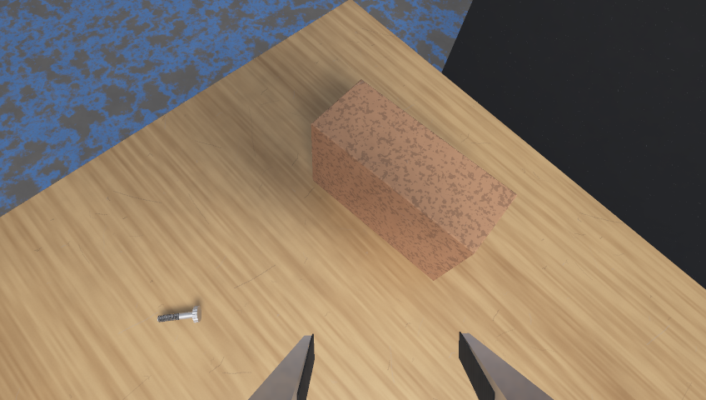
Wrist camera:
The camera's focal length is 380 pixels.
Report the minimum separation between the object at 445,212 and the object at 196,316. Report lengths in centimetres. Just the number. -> 13
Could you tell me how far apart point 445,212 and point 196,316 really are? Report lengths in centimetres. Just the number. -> 19
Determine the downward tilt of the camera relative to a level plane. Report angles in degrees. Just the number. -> 67
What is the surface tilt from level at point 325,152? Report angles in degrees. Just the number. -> 90
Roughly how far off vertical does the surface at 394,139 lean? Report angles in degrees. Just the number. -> 90
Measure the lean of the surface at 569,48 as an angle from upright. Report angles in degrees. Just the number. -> 0
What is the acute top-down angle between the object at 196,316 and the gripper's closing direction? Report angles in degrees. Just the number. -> 7
